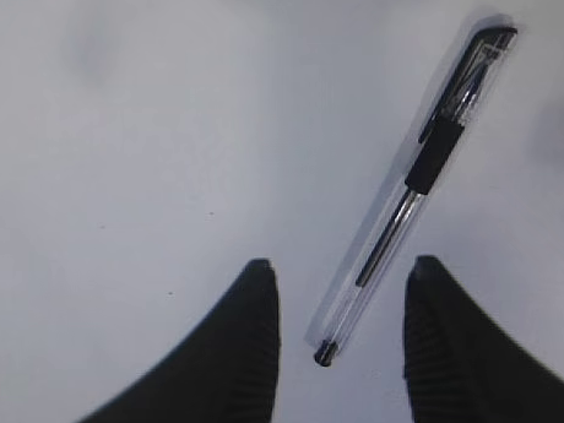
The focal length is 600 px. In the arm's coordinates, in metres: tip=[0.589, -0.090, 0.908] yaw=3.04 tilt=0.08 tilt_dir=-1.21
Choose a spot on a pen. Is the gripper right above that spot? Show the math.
Pen: pixel (453, 112)
Going straight down, the gripper lands at: (343, 112)
Gap right in the picture ≈ 0.040 m
Gap up in the picture ≈ 0.003 m
Picture right, in the arm's axes = (cos(yaw), sin(yaw)) = (cos(3.04), sin(3.04)) = (-0.995, 0.101)
Picture up, in the arm's axes = (-sin(yaw), cos(yaw)) = (-0.101, -0.995)
Move = gap right × picture right + gap up × picture up = 0.040 × (-0.995, 0.101) + 0.003 × (-0.101, -0.995) = (-0.040, 0.001) m
Goal = tip + move = (0.589, -0.090) + (-0.040, 0.001) = (0.549, -0.089) m
Length of the move = √((-0.040)² + 0.001²) = 0.040 m
Lined up (within 0.02 m)? 0.040 ≥ 0.02, so no
